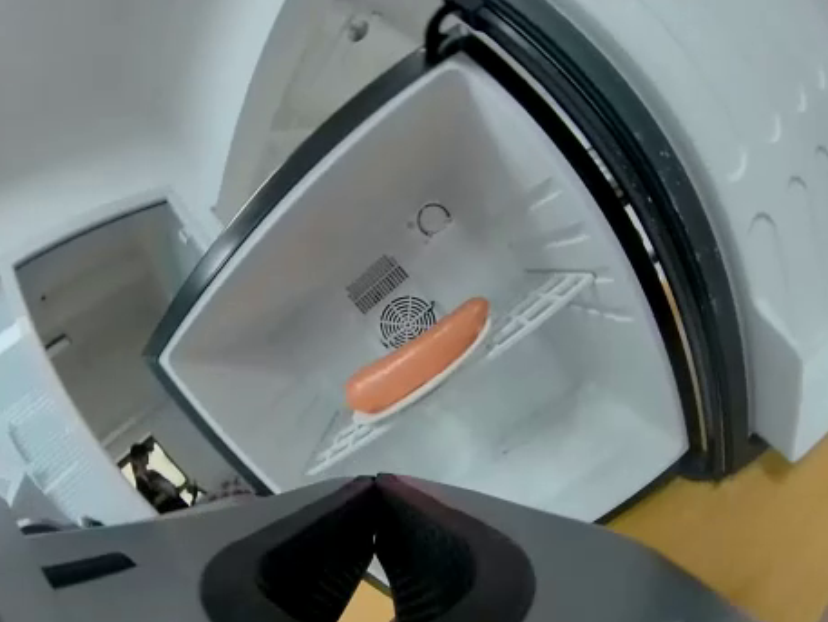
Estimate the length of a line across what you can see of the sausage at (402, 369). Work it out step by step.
True span ≈ 16.1 cm
Edges: (348, 405), (488, 314)
Apparent span = √((488 - 348)² + (405 - 314)²) = 167 px
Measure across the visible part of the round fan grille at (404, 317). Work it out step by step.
True span ≈ 8.1 cm
Edges: (381, 330), (431, 304)
Apparent span = √((431 - 381)² + (330 - 304)²) = 56 px
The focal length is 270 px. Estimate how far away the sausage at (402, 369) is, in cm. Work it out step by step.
Distance from the camera = focal length · true span / apparent span = 270 · 16.1 / 167 = 26.0 cm
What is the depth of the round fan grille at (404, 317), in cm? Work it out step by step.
Distance from the camera = focal length · true span / apparent span = 270 · 8.1 / 56 = 39.1 cm
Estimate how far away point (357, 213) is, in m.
0.28
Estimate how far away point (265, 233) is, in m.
0.19
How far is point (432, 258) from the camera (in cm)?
37.2
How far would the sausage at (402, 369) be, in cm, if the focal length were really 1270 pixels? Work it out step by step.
Distance from the camera = focal length · true span / apparent span = 1270 · 16.1 / 167 = 122.4 cm
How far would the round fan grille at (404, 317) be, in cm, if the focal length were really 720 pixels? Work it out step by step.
Distance from the camera = focal length · true span / apparent span = 720 · 8.1 / 56 = 104.1 cm
